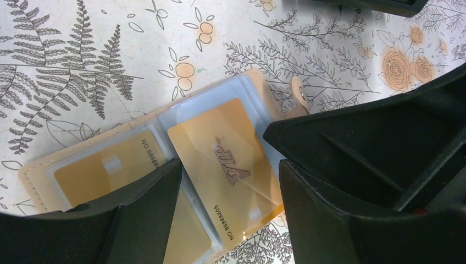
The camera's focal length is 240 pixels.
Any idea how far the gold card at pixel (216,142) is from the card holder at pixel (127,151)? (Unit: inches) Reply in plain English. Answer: From the gold card at pixel (216,142) to the card holder at pixel (127,151) it is 2.1 in.
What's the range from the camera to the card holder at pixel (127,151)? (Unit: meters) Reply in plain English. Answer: The card holder at pixel (127,151) appears at a camera distance of 0.141 m.
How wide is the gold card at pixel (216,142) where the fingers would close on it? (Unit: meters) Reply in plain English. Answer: In reality, the gold card at pixel (216,142) is 0.053 m wide.
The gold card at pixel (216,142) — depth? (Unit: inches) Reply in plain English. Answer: Looking through the camera, the gold card at pixel (216,142) is about 6.1 in away.
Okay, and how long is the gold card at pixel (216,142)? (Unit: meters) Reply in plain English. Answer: The physical length of the gold card at pixel (216,142) comes to roughly 0.086 m.
